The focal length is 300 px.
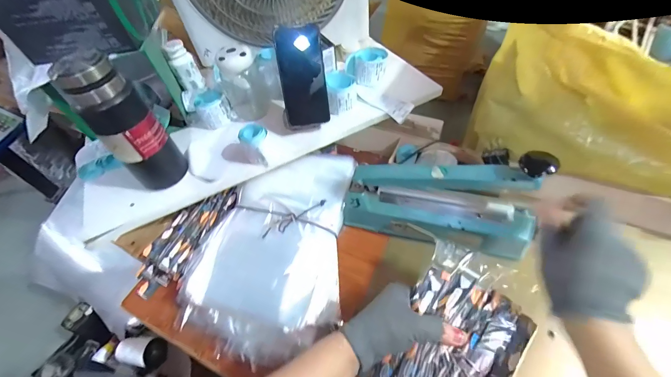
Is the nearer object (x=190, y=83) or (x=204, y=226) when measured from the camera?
(x=204, y=226)

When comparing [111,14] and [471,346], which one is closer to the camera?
[471,346]

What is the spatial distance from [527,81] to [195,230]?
59.6cm

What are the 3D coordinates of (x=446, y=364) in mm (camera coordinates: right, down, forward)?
(120, 191, 329)

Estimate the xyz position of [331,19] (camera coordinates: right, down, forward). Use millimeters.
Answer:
(-9, -367, 657)

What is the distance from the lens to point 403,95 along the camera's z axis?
614mm

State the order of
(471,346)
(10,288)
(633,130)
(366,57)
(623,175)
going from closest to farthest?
(471,346) → (633,130) → (623,175) → (366,57) → (10,288)

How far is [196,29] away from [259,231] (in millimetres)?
462

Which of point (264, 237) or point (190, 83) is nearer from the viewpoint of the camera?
point (264, 237)

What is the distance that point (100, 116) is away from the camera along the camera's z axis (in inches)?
15.72

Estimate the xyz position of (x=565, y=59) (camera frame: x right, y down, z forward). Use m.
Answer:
(0.298, -0.167, 0.392)

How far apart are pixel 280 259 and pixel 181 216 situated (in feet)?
0.71

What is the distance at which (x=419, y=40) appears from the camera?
4.641 ft

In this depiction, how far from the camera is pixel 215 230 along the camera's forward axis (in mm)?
521

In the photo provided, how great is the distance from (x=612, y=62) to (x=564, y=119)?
104mm

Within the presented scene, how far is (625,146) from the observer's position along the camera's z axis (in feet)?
1.45

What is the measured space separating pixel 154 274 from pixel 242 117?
0.34 metres

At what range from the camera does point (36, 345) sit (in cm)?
105.0

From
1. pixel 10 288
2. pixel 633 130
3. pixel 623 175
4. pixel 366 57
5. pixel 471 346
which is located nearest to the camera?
pixel 471 346

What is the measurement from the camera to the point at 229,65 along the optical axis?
0.52 metres

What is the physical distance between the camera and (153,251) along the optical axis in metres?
0.52

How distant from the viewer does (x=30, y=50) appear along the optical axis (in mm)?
460

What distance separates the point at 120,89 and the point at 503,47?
0.57 meters
